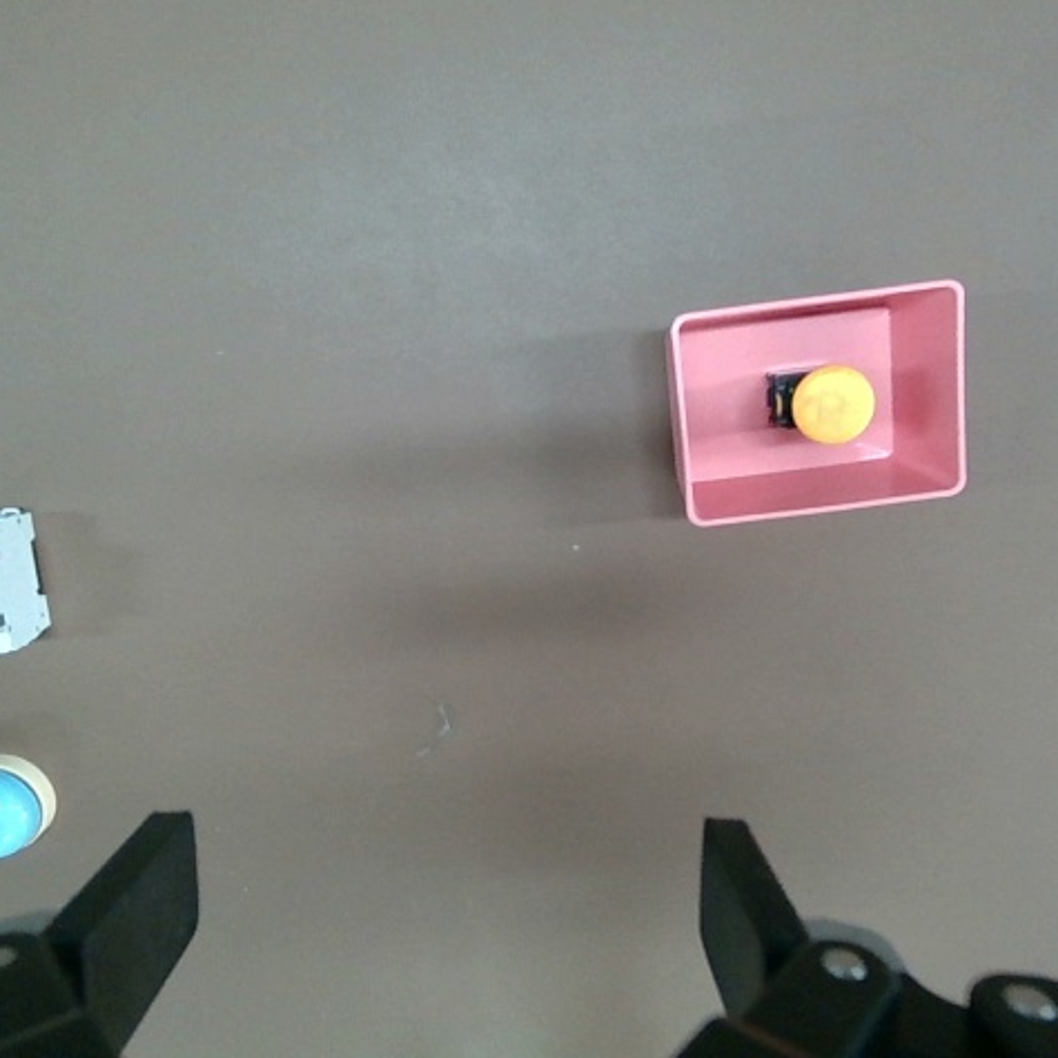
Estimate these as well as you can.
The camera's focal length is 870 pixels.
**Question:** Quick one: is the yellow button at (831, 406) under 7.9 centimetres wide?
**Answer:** Yes

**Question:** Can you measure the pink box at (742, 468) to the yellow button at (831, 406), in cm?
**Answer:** 9.6 centimetres

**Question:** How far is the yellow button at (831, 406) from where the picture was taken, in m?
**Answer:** 0.420 metres

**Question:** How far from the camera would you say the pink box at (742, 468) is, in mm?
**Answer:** 511 millimetres

